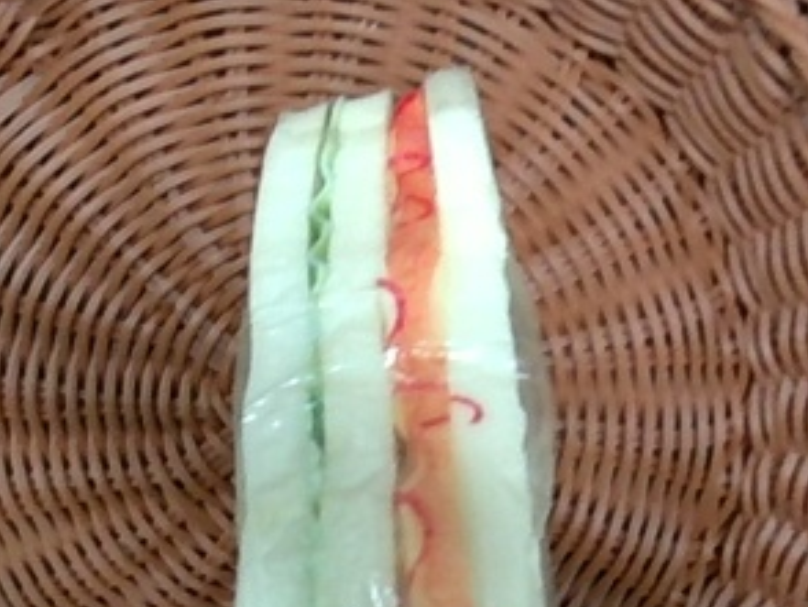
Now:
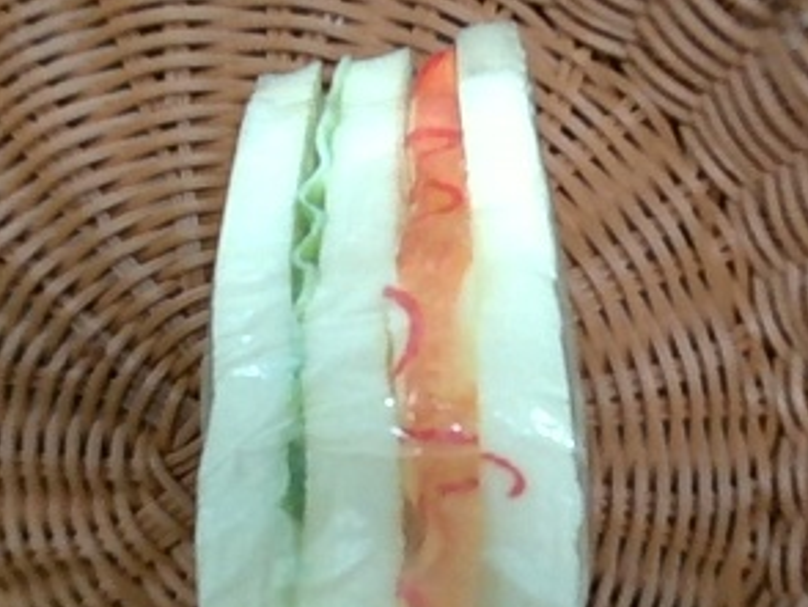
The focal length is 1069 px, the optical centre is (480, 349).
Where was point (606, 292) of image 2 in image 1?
[600, 256]
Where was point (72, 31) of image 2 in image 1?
[147, 35]
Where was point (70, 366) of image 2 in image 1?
[144, 320]
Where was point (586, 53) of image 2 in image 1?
[584, 53]
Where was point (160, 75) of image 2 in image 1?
[222, 72]
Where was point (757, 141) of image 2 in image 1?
[728, 127]
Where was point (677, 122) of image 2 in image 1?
[662, 111]
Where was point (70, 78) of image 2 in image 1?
[145, 74]
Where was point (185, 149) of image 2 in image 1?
[243, 135]
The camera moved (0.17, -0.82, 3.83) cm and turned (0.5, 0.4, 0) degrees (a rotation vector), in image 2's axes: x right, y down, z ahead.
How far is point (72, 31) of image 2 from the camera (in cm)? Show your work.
In image 1: (147, 35)
Lens distortion: small
Corrected for the turn = (147, 35) rotated by (-0.5, -0.4, 0) degrees = (140, 44)
Shift in x = 140 - 72 = 68 px
Pixels from centre = 140 - 480 = -340 px
Depth = (focal length * move right - pixels from centre * move ahead) / shift = (1069 * 0.17 - (-340) * 3.83) / 68 = (181.73 - (-1302.2)) / 68 = 1483.93 / 68 = 21.8 cm
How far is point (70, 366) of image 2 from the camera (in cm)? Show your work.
In image 1: (144, 320)
Lens distortion: small
Corrected for the turn = (144, 320) rotated by (-0.5, -0.4, 0) degrees = (136, 329)
Shift in x = 136 - 70 = 66 px
Pixels from centre = 136 - 480 = -344 px
Depth = (focal length * move right - pixels from centre * move ahead) / shift = (1069 * 0.17 - (-344) * 3.83) / 66 = (181.73 - (-1317.52)) / 66 = 1499.25 / 66 = 22.7 cm
